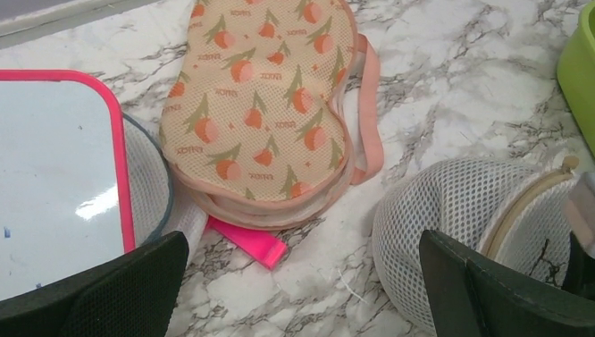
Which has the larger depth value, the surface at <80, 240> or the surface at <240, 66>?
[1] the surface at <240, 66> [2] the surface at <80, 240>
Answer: [1] the surface at <240, 66>
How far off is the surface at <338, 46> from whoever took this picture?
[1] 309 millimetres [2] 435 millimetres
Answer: [2] 435 millimetres
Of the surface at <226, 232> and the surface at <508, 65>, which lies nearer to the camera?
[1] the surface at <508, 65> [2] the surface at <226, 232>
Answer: [2] the surface at <226, 232>
